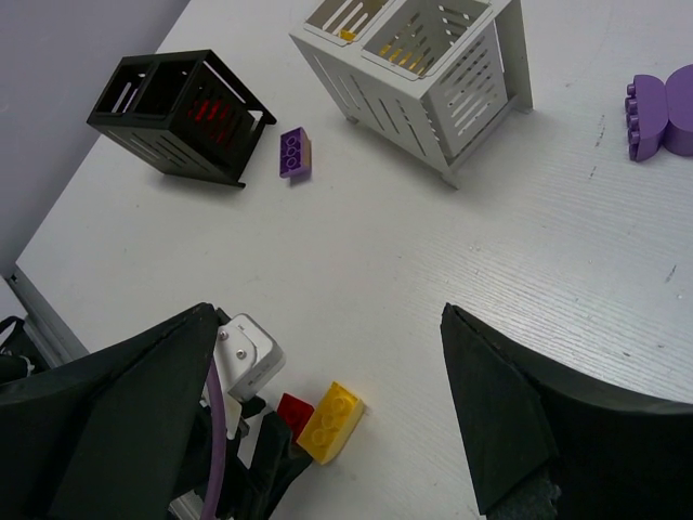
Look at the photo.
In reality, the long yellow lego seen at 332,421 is 1.4 in wide.
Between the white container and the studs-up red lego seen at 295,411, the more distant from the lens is the studs-up red lego.
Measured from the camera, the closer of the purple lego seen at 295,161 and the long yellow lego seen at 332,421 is the long yellow lego.
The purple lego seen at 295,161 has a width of 1.5 in.
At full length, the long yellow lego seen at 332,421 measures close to 2.4 in.
